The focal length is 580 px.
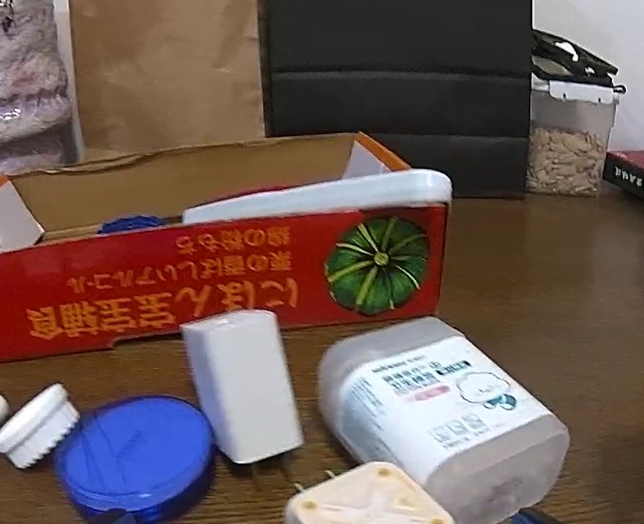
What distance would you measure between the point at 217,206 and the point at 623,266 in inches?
12.43

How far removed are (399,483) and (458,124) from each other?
45.0cm

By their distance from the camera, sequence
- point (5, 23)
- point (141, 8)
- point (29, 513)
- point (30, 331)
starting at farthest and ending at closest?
point (141, 8) > point (5, 23) > point (30, 331) > point (29, 513)

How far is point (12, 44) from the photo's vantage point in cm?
49.3

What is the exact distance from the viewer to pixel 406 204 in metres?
0.287

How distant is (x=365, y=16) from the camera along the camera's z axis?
1.707ft

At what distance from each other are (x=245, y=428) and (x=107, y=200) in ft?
1.199

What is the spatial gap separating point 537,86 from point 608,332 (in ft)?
1.040

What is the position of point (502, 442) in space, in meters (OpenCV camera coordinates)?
(0.060, 0.058, 0.179)

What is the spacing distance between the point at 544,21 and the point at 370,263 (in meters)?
0.494

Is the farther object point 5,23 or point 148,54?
point 148,54

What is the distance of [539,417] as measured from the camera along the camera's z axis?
0.189m

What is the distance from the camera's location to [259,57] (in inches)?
22.57

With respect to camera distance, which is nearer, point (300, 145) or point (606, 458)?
point (606, 458)

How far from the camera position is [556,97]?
551mm

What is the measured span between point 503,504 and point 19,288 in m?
0.264

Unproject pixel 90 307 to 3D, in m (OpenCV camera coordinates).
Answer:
(-0.127, 0.022, 0.303)

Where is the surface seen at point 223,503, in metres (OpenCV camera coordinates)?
(-0.039, 0.091, 0.208)

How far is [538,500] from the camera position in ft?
0.658

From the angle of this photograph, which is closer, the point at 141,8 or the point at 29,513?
the point at 29,513

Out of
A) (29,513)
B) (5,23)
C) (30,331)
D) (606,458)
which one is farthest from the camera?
(5,23)

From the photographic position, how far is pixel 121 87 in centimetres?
57.4

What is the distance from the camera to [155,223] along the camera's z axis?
46.7 centimetres
